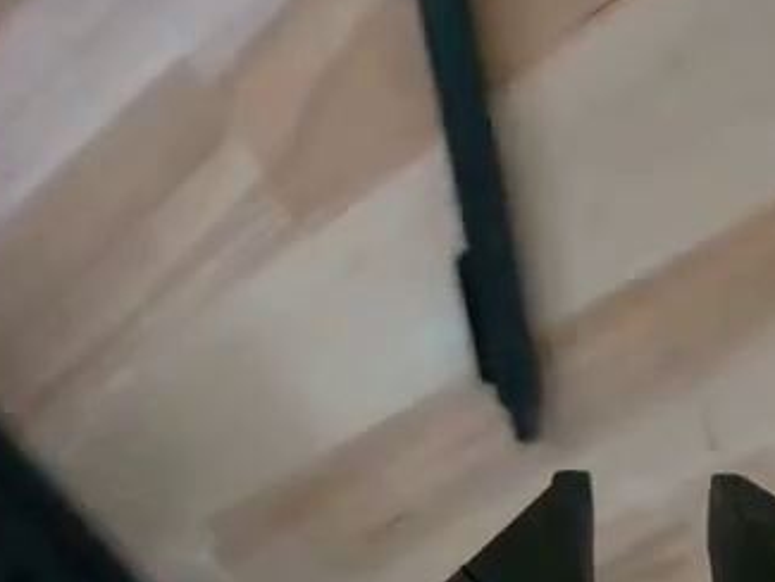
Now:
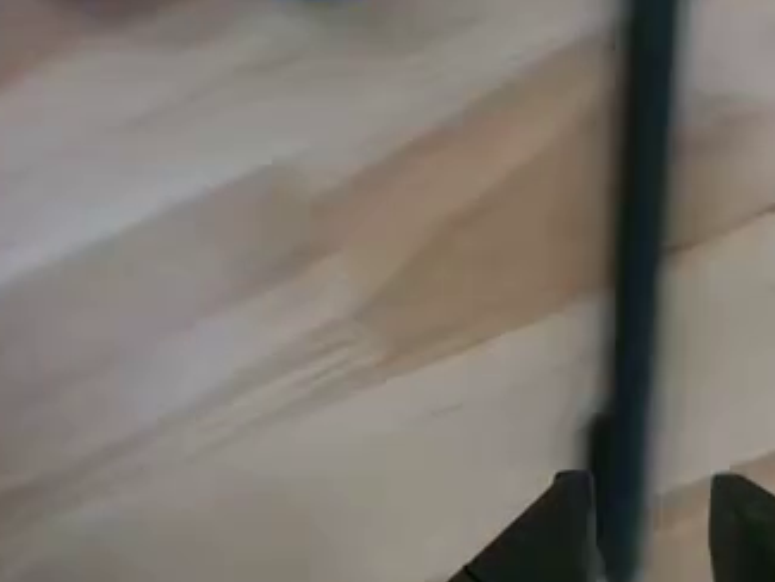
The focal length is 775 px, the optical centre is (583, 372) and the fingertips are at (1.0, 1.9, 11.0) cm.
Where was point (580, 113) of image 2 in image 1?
out of view
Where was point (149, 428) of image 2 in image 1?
[142, 305]
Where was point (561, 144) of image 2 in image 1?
out of view
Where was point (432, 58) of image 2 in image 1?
out of view
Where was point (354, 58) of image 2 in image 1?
out of view
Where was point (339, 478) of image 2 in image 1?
[286, 332]
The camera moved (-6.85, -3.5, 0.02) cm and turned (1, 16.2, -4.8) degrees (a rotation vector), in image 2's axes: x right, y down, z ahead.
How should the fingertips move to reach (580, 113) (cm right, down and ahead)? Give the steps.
Match in image 1: out of view, so can't triangulate
Depth by eye ≈ 13.1 cm
Right of the camera = (x - centre x) · depth / focal length = (580 - 583) · 13.1 / 775 = -0.1 cm
Down from the camera = (y - centre y) · depth / focal length = (113 - 372) · 13.1 / 775 = -4.4 cm
Offset = (right, down, depth) - fingertips = (-0.1, -4.4, 13.1) - (1.0, 1.9, 11.0) = (-1.1, -6.3, 2.1) cm
Between the fingers? no
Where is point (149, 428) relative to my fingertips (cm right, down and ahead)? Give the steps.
Match in image 1: (142, 305)
Lens distortion: small
Corrected for the turn = (142, 305) rotated by (-1, -16.2, 4.8) degrees = (-204, 248)
Parallax in x = -204 - 149 = -353 px
Pixels from centre = -204 - 583 = -787 px
Depth = (focal length · move right - pixels from centre · move ahead) / parallax = (775 · (-6.85) - (-787) · 0.02) / (-353) = (-5308.75 - (-15.74)) / (-353) = -5293.01 / (-353) = 15.0 cm
Right of the camera = (x - centre x) · depth / focal length = (149 - 583) · 15.0 / 775 = -8.4 cm
Down from the camera = (y - centre y) · depth / focal length = (428 - 372) · 15.0 / 775 = 1.1 cm
Offset = (right, down, depth) - fingertips = (-8.4, 1.1, 15.0) - (1.0, 1.9, 11.0) = (-9.4, -0.8, 4.0) cm
Between the fingers? no
